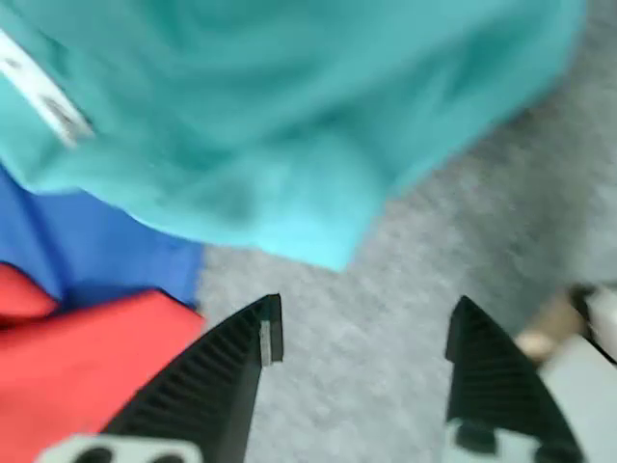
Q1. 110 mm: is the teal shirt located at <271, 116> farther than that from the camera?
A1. Yes

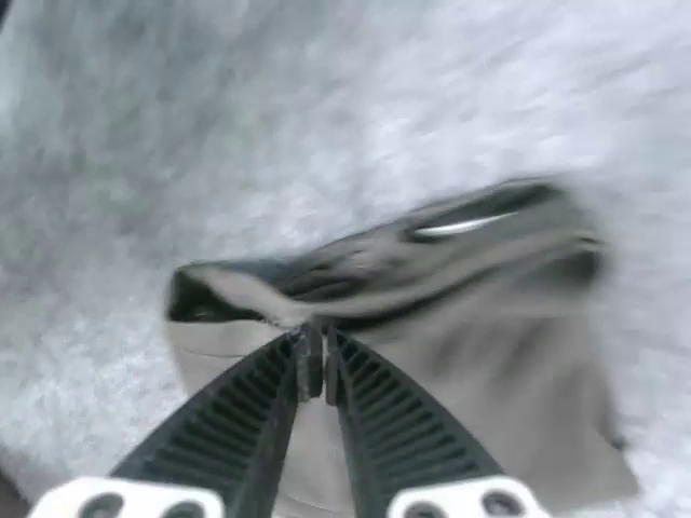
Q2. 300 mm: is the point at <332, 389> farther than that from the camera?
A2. No

